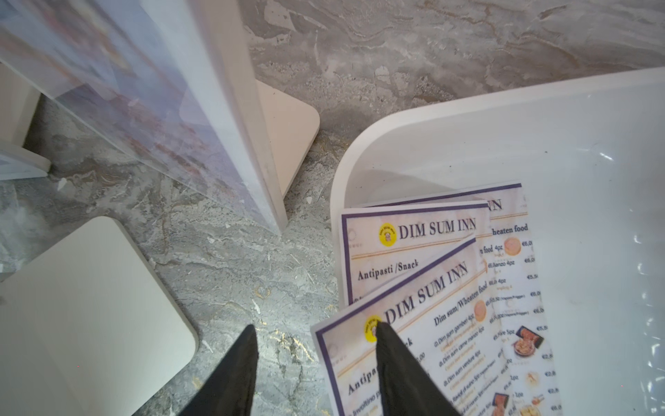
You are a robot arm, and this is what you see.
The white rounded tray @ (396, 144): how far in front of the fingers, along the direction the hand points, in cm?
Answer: 8.2 cm
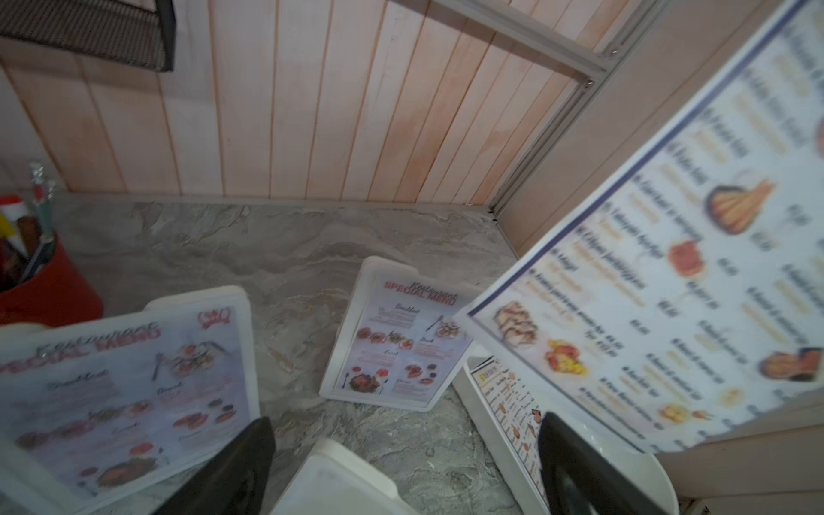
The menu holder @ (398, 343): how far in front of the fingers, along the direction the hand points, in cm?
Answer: 20.1 cm
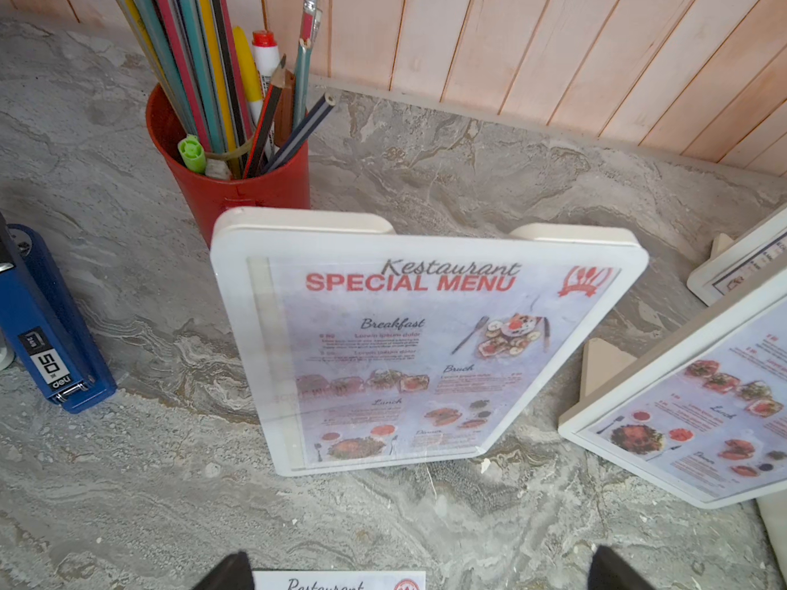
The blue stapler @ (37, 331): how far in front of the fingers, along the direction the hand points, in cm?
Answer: 16.1 cm
